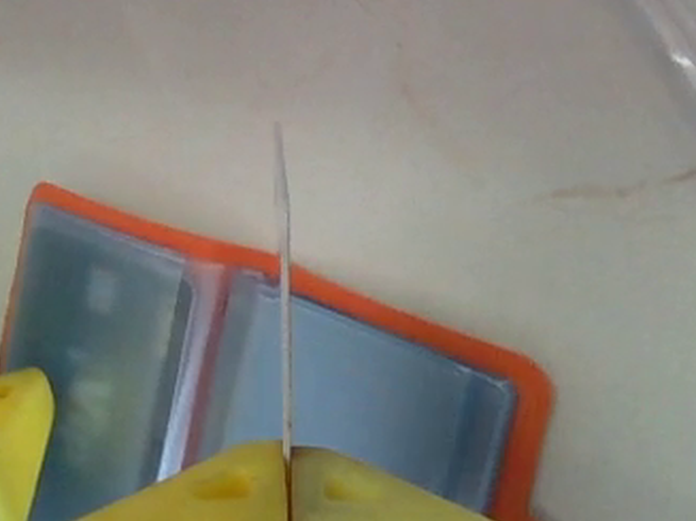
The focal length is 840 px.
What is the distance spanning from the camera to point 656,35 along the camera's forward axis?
148 millimetres

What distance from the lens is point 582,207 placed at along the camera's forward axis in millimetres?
158

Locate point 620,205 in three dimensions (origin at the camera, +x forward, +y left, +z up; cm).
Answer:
(15.4, -4.9, 1.0)

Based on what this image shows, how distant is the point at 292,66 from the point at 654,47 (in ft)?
0.259

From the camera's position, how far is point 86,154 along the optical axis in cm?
23.1

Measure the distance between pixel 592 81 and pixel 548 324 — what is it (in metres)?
0.046

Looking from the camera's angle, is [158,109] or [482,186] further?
[158,109]

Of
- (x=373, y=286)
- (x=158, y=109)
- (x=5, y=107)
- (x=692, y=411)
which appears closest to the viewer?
(x=692, y=411)

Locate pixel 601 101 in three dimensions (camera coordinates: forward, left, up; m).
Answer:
(0.154, -0.046, 0.029)

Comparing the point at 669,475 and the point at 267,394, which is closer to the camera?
the point at 669,475

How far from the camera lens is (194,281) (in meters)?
0.200

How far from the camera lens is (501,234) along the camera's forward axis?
0.166 meters

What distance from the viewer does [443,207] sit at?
0.172m

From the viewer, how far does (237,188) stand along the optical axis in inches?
7.92

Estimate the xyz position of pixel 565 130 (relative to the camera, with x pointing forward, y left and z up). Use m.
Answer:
(0.158, -0.040, 0.024)

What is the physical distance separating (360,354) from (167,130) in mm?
80

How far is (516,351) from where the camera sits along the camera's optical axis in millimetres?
166

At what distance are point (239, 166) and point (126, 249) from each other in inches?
1.39

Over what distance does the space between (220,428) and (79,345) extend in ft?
0.146

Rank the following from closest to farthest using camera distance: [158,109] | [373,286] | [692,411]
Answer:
[692,411] < [373,286] < [158,109]

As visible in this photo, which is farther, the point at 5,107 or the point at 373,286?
the point at 5,107

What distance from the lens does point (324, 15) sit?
185 mm
